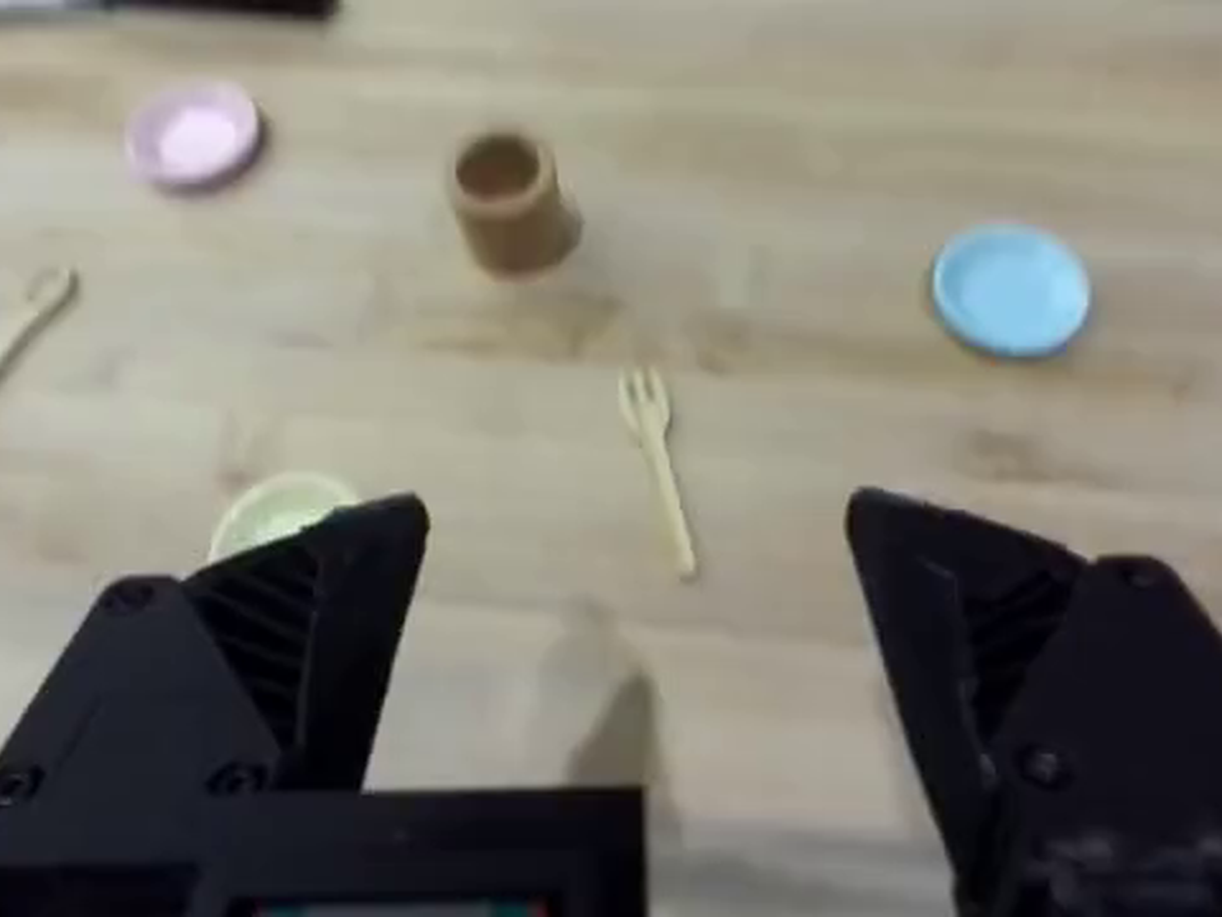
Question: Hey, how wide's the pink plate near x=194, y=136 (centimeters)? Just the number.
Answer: 8.3

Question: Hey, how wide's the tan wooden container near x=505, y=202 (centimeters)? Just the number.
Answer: 5.7

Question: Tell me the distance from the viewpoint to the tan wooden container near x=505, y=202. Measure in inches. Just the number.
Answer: 18.4

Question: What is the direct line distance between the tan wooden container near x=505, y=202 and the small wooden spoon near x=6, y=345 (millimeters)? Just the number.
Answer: 294

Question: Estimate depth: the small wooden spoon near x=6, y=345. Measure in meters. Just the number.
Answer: 0.514

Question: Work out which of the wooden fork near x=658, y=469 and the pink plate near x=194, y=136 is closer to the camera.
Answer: wooden fork

